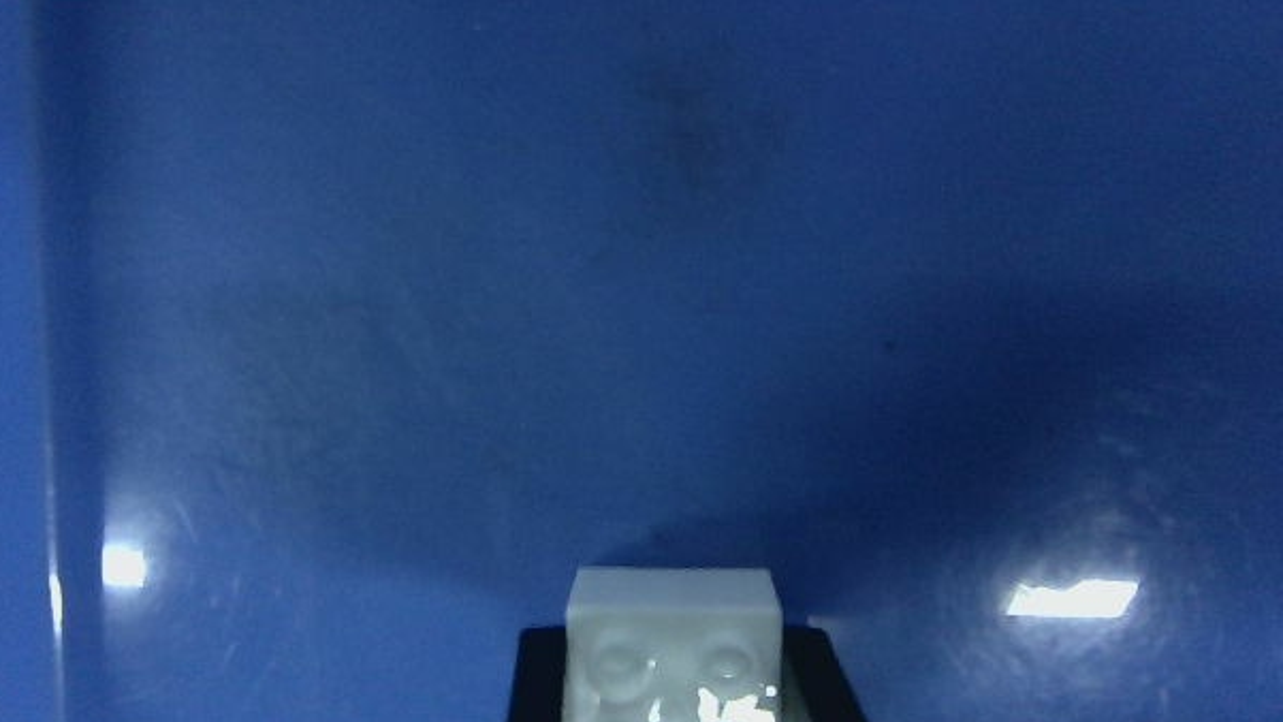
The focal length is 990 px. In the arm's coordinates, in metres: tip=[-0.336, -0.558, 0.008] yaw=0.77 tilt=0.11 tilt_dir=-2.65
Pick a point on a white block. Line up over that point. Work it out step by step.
White block: pixel (677, 684)
Spot straight below the gripper: (682, 679)
Error right in the image ≈ 0.000 m
Error up in the image ≈ 0.006 m
Image right, in the arm's axes = (cos(yaw), sin(yaw)) = (cos(0.77), sin(0.77)) = (0.718, 0.696)
Image up, in the arm's axes = (-sin(yaw), cos(yaw)) = (-0.696, 0.718)
Move = error right * image right + error up * image up = 0.000 * (0.718, 0.696) + 0.006 * (-0.696, 0.718) = (-0.004, 0.004) m
Target = tip + move = (-0.336, -0.558) + (-0.004, 0.004) = (-0.340, -0.554) m
Distance to move = sqrt((-0.004)^2 + 0.004^2) = 0.006 m
Lined up already (within 0.02 m)? 0.006 < 0.02, so yes
